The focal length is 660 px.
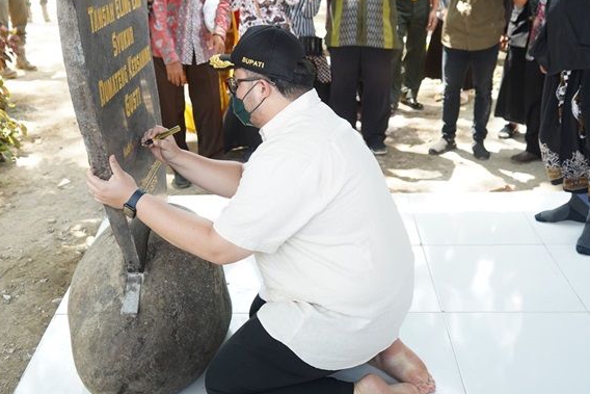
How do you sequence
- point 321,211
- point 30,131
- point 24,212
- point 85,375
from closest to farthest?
1. point 321,211
2. point 85,375
3. point 24,212
4. point 30,131

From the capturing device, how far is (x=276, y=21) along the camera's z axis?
4.71 meters

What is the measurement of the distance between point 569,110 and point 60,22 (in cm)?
255

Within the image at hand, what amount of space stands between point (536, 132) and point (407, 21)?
162 centimetres

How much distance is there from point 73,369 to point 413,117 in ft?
14.2

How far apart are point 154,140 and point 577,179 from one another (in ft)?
7.46

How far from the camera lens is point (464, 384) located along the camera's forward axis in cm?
240

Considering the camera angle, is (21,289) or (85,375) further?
(21,289)

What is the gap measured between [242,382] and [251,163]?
740 mm

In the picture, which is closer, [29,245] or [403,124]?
[29,245]

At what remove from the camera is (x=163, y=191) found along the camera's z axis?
2778 mm

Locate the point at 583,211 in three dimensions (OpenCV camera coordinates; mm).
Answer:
(1544, 78, 3532)

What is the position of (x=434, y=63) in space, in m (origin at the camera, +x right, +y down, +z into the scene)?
(1.29, -1.23, 6.08)

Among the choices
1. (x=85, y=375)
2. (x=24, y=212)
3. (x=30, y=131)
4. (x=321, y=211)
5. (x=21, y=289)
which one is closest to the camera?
(x=321, y=211)

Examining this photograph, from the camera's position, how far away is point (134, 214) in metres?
2.03

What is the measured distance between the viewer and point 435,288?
9.83ft

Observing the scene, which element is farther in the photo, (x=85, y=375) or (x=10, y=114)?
(x=10, y=114)

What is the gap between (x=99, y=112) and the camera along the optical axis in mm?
1979

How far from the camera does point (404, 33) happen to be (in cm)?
598

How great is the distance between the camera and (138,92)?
242 centimetres

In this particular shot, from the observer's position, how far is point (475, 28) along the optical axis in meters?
4.76

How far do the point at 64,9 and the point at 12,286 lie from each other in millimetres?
2226

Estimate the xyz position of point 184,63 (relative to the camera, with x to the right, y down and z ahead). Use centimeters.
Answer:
(-77, -93, 460)
